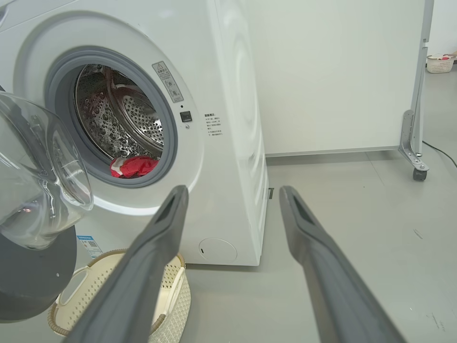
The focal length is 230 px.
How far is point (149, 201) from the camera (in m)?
0.59
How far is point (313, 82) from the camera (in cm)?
87.4
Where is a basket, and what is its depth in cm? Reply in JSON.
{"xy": [173, 306], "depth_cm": 43.9}
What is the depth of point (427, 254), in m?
0.57
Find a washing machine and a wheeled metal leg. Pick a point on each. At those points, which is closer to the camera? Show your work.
Washing machine: at (134, 67), depth ≈ 41.7 cm
Wheeled metal leg: at (420, 172), depth ≈ 80.2 cm
Comparison: 41.7 < 80.2
Answer: washing machine
